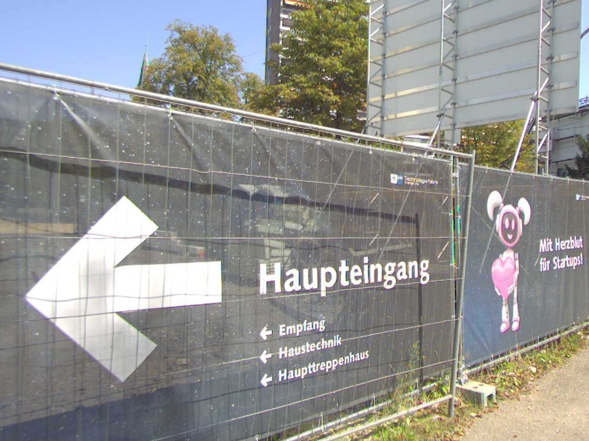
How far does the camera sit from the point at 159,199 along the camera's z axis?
7.40ft

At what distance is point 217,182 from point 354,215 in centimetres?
100

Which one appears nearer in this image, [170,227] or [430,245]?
[170,227]

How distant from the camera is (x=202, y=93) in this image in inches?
91.5

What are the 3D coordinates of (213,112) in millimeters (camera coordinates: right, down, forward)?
(-411, -539, 2344)

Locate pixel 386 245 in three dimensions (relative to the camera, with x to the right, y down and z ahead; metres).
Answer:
(0.68, 0.18, 3.20)

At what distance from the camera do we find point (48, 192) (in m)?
1.99

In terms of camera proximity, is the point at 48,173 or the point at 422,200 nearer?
the point at 48,173

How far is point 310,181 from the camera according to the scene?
108 inches

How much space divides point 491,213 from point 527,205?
755 mm

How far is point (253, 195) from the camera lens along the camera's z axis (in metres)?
2.53

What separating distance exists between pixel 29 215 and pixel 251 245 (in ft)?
3.46

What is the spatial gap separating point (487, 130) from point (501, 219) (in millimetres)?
30800

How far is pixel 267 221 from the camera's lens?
2.57 metres

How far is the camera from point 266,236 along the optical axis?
2.46m

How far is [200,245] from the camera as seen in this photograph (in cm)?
236

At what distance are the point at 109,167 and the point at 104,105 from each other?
265mm

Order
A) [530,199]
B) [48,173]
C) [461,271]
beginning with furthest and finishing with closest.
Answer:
1. [530,199]
2. [461,271]
3. [48,173]

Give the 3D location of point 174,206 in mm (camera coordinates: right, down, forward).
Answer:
(-593, -67, 2293)

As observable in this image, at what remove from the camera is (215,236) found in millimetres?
2345

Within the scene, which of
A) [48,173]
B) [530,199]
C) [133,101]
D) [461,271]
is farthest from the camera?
[530,199]

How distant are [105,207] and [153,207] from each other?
0.22 m

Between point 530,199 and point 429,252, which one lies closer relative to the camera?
point 429,252
